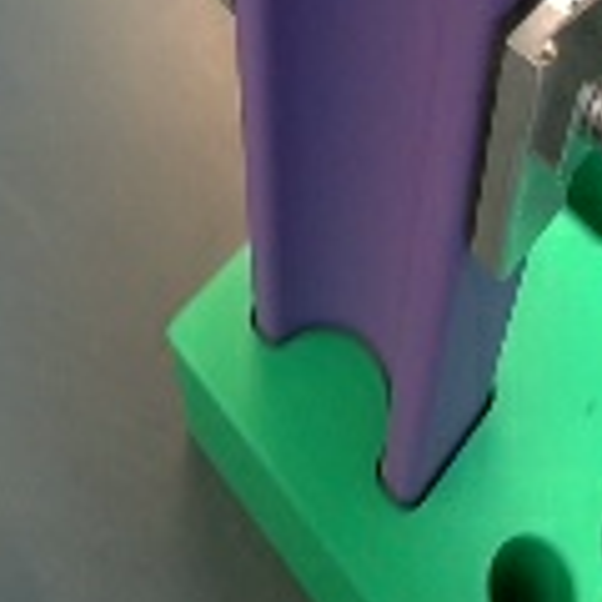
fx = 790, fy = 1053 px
### Give me the range from the camera to the surface at (443, 127).
A. 0.075 meters B. 0.198 meters C. 0.122 meters
C

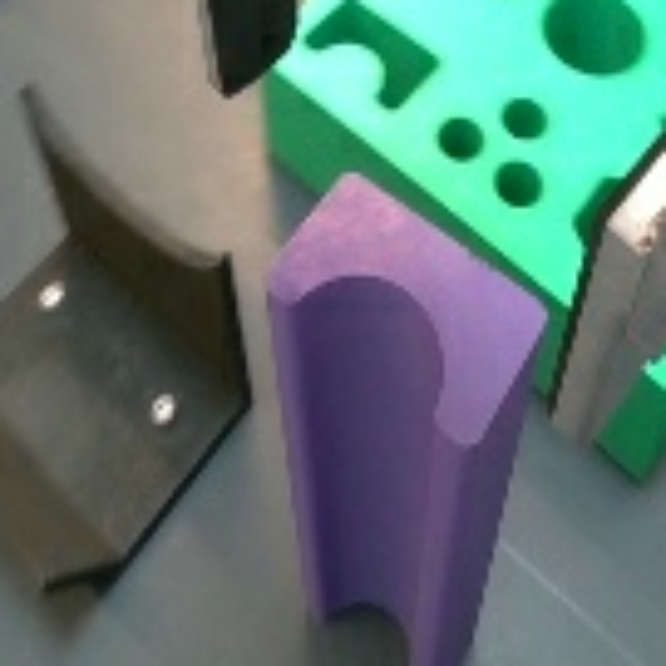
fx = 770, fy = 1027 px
### Give me the range from the camera to the surface at (249, 224).
A. 0.196 meters B. 0.098 meters C. 0.784 meters D. 0.392 meters
D

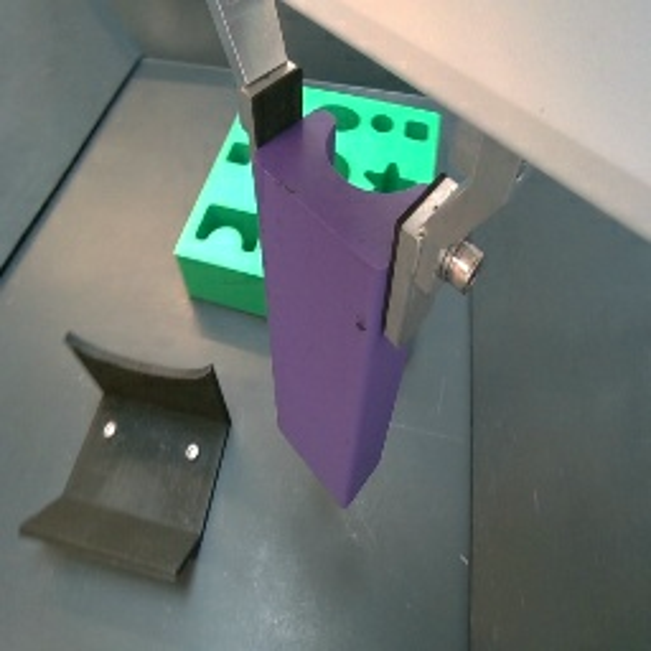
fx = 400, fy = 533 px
### Give me the range from the camera to the surface at (19, 499).
A. 0.323 meters B. 0.594 meters C. 1.090 meters
A

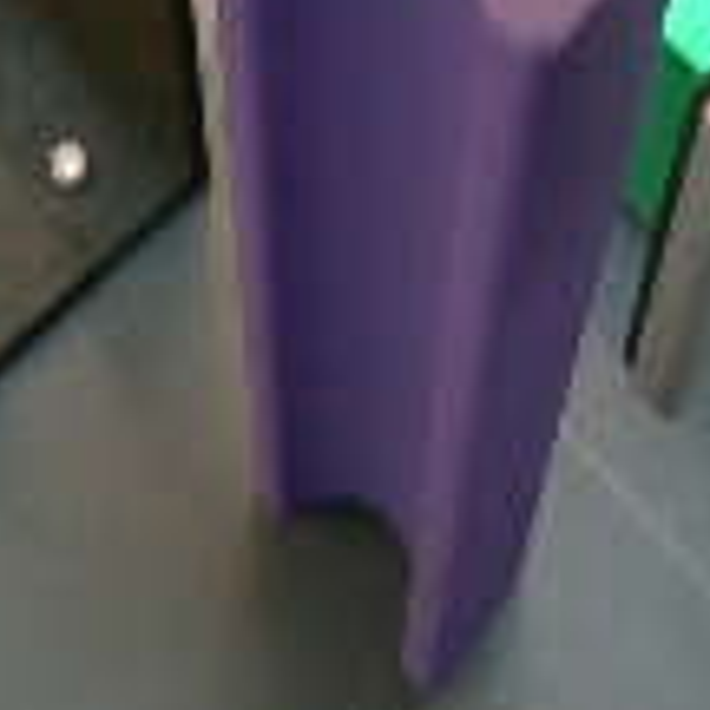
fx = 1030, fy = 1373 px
### Give me the range from the camera to the surface at (88, 686).
A. 0.337 meters B. 0.161 meters C. 0.487 meters D. 0.233 meters
D

